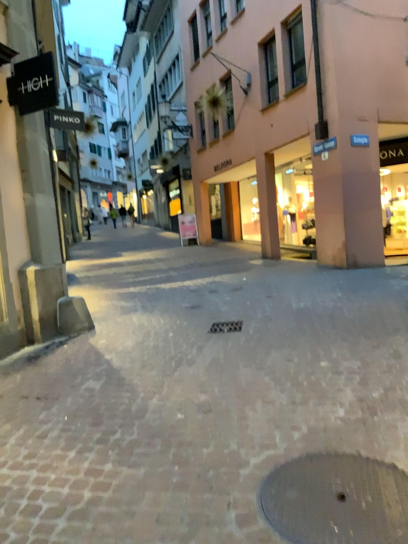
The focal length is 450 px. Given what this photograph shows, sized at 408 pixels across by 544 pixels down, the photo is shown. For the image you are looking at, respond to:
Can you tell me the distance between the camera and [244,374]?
136 inches

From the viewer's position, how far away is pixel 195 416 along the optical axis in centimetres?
286

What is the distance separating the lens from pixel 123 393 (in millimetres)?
3299

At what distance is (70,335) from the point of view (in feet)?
15.6

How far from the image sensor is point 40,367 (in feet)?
13.1

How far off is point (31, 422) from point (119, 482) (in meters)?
1.00

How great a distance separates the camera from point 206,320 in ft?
16.0

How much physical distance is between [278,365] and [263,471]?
1.45m

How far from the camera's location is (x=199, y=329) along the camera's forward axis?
4.61m

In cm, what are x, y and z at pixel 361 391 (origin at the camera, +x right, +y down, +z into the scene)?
(102, 81, 294)

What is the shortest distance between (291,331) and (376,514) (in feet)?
8.55

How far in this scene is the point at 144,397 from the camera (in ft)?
10.5

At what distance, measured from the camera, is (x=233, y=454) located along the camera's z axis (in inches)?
93.4

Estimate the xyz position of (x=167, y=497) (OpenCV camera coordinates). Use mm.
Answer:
(-160, 1050, 2066)

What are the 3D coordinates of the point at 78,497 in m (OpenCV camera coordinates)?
(-0.58, 1.09, 2.13)

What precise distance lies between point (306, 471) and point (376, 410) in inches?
29.7

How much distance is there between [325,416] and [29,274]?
3.48 m
